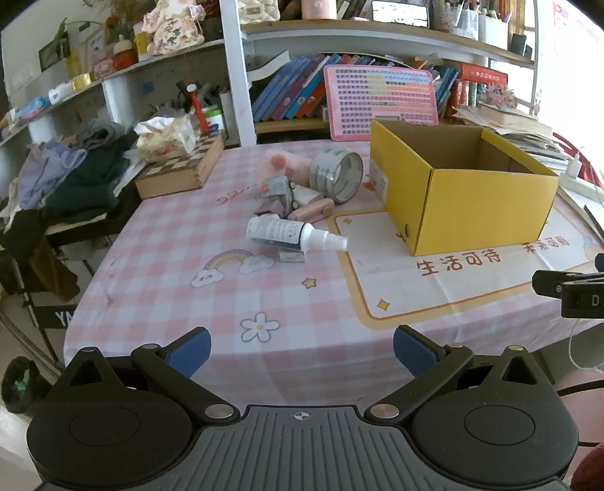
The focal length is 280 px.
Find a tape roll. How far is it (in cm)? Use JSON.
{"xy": [336, 171], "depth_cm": 38.8}
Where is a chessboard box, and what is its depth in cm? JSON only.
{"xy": [187, 173], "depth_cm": 50.1}
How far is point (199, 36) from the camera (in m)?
0.494
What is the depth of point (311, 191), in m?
0.422
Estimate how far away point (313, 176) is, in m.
0.414
